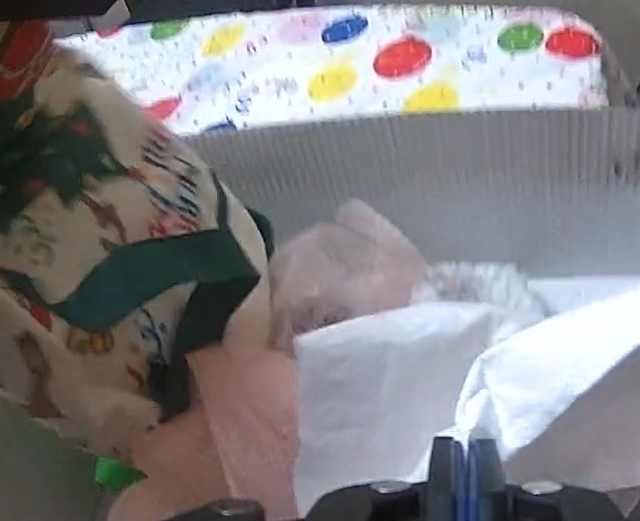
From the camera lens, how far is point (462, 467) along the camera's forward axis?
117mm

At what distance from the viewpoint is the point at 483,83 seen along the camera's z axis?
1.546 ft

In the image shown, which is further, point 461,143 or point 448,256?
point 448,256

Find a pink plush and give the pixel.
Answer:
(338, 264)

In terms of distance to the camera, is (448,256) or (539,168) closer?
(539,168)

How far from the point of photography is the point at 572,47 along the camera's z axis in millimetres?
476

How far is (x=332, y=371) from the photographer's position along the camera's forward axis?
15.9 centimetres

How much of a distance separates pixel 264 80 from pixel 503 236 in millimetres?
274

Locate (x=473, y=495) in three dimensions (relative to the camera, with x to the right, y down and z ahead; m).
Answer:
(0.023, 0.036, 0.104)

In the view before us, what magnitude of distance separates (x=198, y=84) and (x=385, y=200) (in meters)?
0.286

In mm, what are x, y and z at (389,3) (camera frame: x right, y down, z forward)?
(117, -483, 1292)

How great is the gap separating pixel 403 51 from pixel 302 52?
8.2cm

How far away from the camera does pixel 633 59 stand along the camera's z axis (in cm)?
126.0

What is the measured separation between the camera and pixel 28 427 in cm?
28.3

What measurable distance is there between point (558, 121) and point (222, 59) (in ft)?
1.191

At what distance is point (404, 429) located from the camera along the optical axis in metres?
0.159

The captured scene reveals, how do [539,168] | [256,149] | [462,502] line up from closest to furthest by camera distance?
1. [462,502]
2. [539,168]
3. [256,149]

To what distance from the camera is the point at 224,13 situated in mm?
1137
